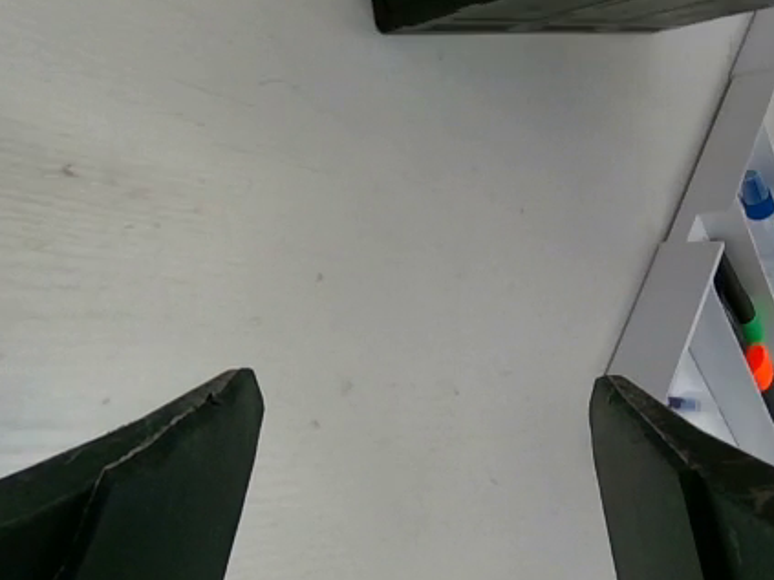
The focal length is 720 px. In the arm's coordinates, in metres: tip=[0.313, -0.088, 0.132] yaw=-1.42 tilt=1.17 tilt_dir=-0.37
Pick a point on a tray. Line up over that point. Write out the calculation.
Tray: at (666, 308)
Going straight down, the gripper lands at: (156, 371)
Gap right in the picture ~ 0.309 m
Gap up in the picture ~ 0.028 m
Picture right, in the arm's axes = (cos(yaw), sin(yaw)) = (cos(-1.42), sin(-1.42)) = (0.150, -0.989)
Picture up, in the arm's axes = (-sin(yaw), cos(yaw)) = (0.989, 0.150)
Move = gap right * picture right + gap up * picture up = 0.309 * (0.150, -0.989) + 0.028 * (0.989, 0.150) = (0.074, -0.301) m
Target = tip + move = (0.313, -0.088) + (0.074, -0.301) = (0.387, -0.389) m
Length of the move = sqrt(0.074**2 + (-0.301)**2) = 0.310 m
Already lined up (within 0.02 m)? 0.310 >= 0.02, so no
